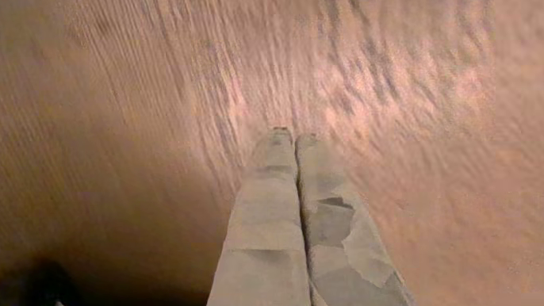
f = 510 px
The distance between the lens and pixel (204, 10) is 44.7 centimetres.
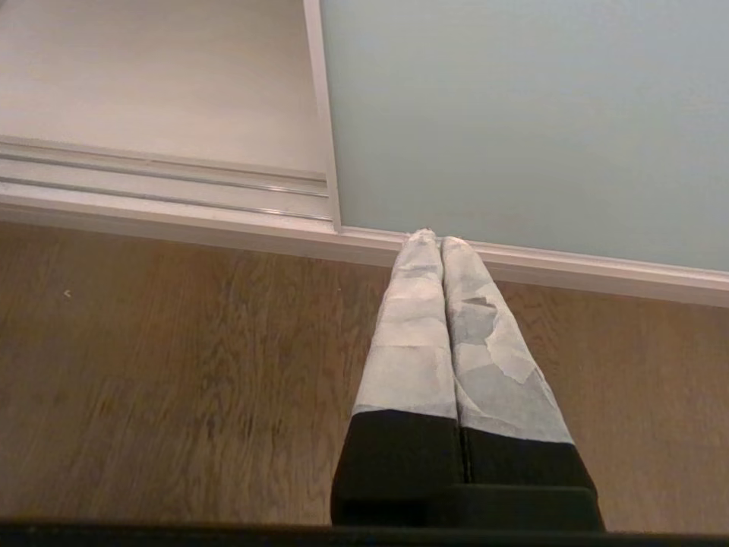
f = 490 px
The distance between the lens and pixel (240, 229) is 74.6 centimetres.
